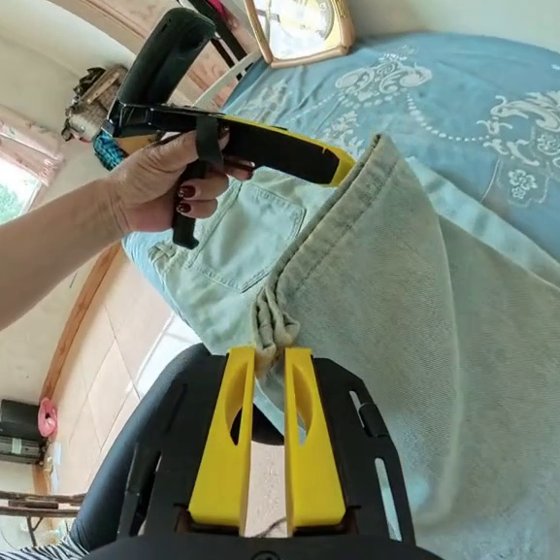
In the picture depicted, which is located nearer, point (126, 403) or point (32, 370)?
point (126, 403)

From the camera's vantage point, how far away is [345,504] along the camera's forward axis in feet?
0.165

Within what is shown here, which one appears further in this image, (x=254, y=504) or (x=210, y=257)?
(x=254, y=504)

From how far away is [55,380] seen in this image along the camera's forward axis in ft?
8.567

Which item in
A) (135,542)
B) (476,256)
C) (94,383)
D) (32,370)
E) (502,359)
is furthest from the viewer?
(32,370)

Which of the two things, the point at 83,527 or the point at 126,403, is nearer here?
the point at 83,527

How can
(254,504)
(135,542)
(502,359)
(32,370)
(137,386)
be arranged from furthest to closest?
1. (32,370)
2. (137,386)
3. (254,504)
4. (502,359)
5. (135,542)

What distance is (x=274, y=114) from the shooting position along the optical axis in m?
0.712

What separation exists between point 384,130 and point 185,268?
43.7 centimetres

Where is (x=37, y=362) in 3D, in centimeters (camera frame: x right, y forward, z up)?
(-300.4, 246.0, -79.1)

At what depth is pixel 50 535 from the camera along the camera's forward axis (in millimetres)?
1231

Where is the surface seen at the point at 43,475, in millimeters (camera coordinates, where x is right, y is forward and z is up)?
(-2924, 1921, -2103)

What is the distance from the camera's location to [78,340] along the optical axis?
2.551 m

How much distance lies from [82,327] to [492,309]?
3411 millimetres

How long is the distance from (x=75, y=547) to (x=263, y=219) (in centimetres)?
57.8

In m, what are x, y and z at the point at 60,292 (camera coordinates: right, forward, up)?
(-2.460, 2.529, 0.020)

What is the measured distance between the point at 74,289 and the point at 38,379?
4.325 feet

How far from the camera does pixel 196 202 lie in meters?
0.246

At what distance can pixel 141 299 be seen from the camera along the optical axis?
192.5 cm

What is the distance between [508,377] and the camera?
177 millimetres

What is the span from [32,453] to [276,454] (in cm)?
352.0

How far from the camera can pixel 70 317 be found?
2654mm

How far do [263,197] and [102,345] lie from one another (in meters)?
2.277
